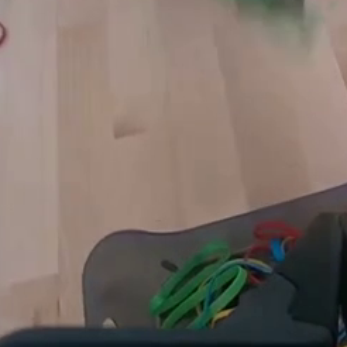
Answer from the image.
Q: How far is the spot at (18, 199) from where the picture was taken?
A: Estimated at 38.2 centimeters.
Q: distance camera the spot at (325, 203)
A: Depth: 26.3 centimeters.
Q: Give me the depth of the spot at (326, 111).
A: Estimated at 32.9 centimeters.
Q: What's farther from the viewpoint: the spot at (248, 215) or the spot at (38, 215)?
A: I'd go with the spot at (38, 215).
